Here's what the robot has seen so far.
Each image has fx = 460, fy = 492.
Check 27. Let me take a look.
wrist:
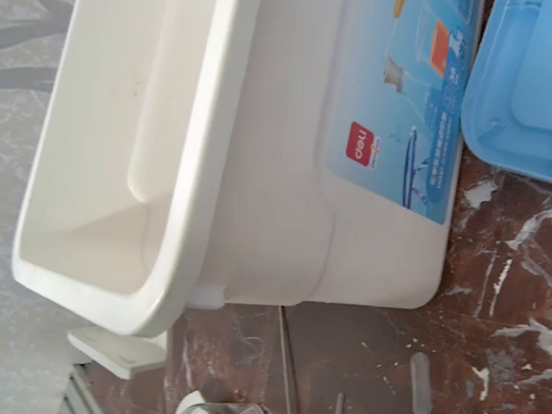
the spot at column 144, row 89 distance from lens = 37.5 centimetres
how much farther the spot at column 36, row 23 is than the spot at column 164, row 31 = 32.2 centimetres
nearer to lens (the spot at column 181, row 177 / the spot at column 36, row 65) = The spot at column 181, row 177
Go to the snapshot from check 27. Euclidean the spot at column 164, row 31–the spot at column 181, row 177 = 25.3 centimetres
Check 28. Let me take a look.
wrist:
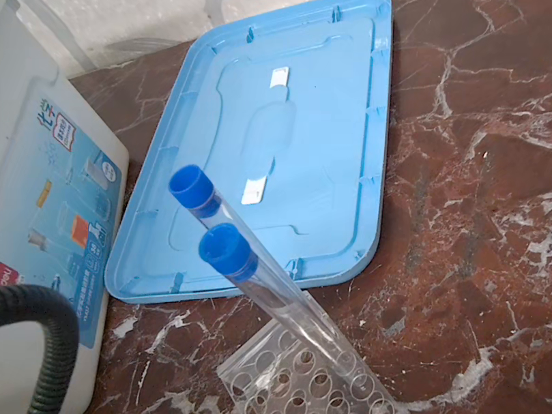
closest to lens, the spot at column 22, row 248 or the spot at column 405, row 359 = The spot at column 405, row 359
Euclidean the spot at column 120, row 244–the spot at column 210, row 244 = 29.3 centimetres
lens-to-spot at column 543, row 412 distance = 22.9 centimetres
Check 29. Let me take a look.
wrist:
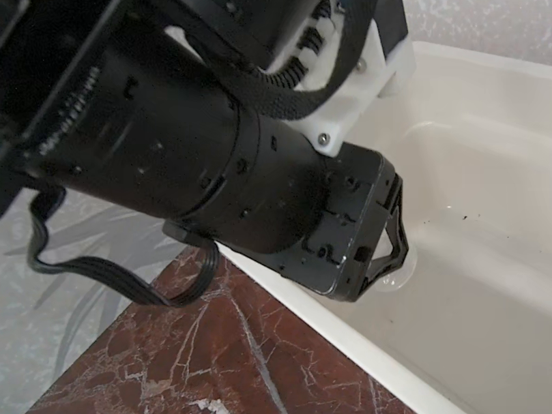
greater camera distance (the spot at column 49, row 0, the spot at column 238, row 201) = The spot at column 238, row 201
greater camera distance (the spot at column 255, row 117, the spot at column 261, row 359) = The spot at column 261, row 359
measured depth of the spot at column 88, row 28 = 14.3 centimetres
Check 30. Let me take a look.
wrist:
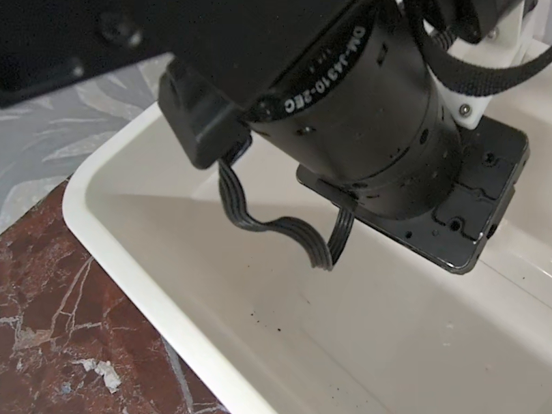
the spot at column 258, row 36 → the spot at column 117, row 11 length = 2.2 centimetres
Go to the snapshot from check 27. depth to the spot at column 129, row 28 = 37.2 centimetres
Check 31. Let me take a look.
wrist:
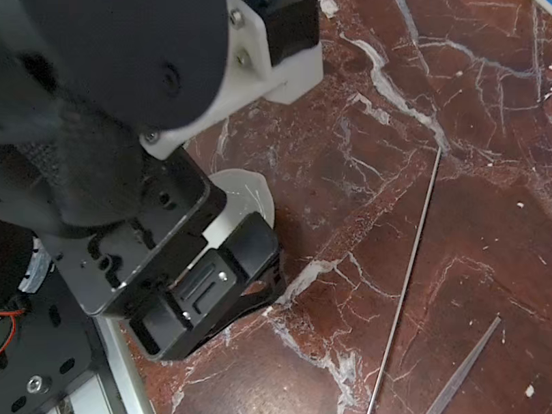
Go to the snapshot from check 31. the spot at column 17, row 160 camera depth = 16.8 centimetres
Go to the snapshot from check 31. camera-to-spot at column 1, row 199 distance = 17.5 centimetres
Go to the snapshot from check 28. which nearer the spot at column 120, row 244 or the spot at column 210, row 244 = The spot at column 210, row 244
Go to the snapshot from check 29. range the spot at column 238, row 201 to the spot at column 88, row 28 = 7.1 centimetres
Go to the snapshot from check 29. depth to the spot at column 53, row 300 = 65.9 centimetres
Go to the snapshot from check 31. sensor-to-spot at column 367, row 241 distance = 27.4 centimetres
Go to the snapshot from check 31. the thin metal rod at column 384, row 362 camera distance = 23.7 centimetres
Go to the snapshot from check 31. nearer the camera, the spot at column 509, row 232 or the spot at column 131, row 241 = The spot at column 131, row 241
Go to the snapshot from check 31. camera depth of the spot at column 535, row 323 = 21.3 centimetres
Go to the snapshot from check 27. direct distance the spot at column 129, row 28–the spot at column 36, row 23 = 39.6 centimetres
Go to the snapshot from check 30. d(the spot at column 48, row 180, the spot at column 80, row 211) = 40.0 centimetres
